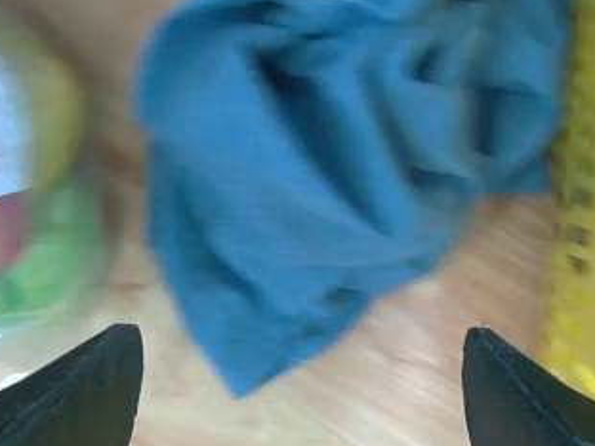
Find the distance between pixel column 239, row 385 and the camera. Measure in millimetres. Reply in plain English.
From where the picture was taken, pixel column 239, row 385 is about 433 millimeters away.
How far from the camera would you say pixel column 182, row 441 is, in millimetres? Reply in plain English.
Relative to the camera, pixel column 182, row 441 sits at a depth of 451 millimeters.
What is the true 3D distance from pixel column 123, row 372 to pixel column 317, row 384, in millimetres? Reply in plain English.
The Euclidean distance from pixel column 123, row 372 to pixel column 317, row 384 measures 320 millimeters.
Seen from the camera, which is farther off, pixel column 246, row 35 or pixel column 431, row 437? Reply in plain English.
Between pixel column 431, row 437 and pixel column 246, row 35, the one that lies farther from the camera is pixel column 431, row 437.
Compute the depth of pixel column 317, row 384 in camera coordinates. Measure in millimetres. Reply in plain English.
Pixel column 317, row 384 sits 446 millimeters from the camera.
